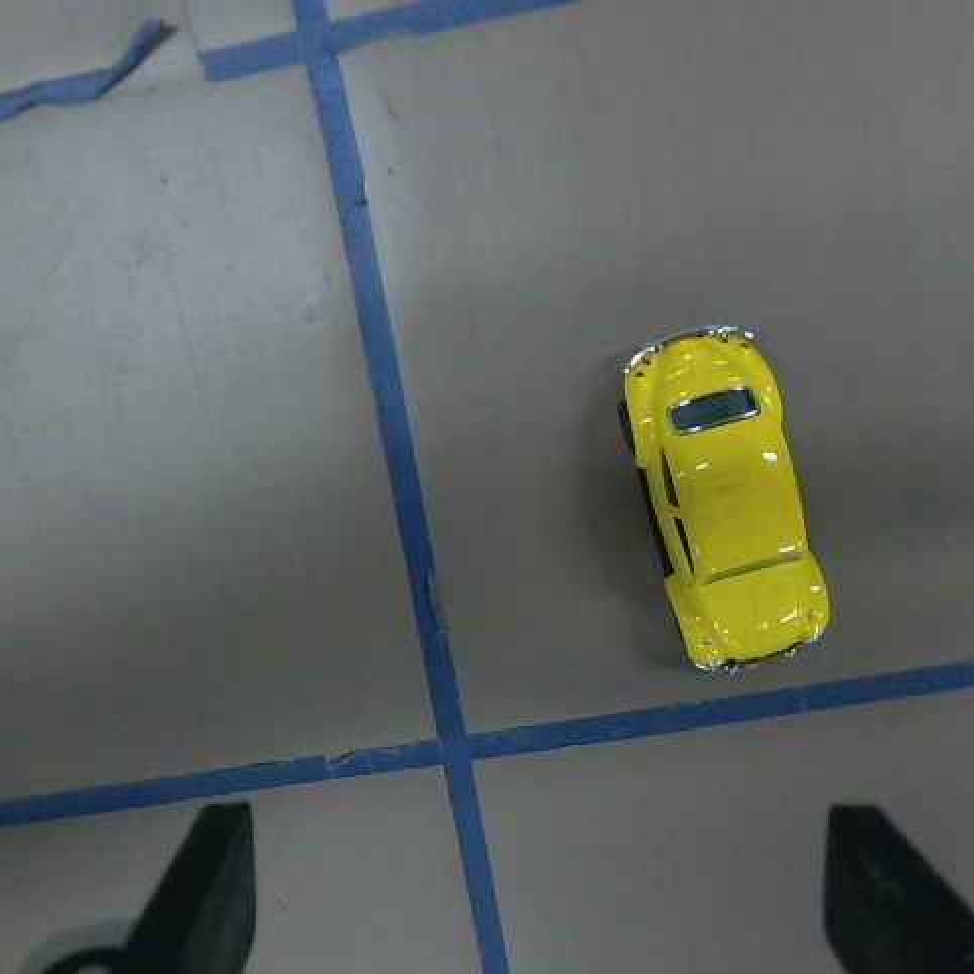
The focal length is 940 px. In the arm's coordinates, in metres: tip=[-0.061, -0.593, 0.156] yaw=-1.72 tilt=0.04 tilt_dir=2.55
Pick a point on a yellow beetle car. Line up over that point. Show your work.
Yellow beetle car: pixel (703, 400)
Where the gripper would land: (506, 583)
Gap right in the picture ≈ 0.058 m
Gap up in the picture ≈ 0.063 m
Picture right, in the arm's axes = (cos(yaw), sin(yaw)) = (cos(-1.72), sin(-1.72)) = (-0.149, -0.989)
Picture up, in the arm's axes = (-sin(yaw), cos(yaw)) = (0.989, -0.149)
Move = gap right * picture right + gap up * picture up = 0.058 * (-0.149, -0.989) + 0.063 * (0.989, -0.149) = (0.054, -0.067) m
New position = tip + move = (-0.061, -0.593) + (0.054, -0.067) = (-0.007, -0.660) m
Distance to move = sqrt(0.054^2 + (-0.067)^2) = 0.086 m
Lined up already (within 0.02 m)? 0.086 >= 0.02, so no
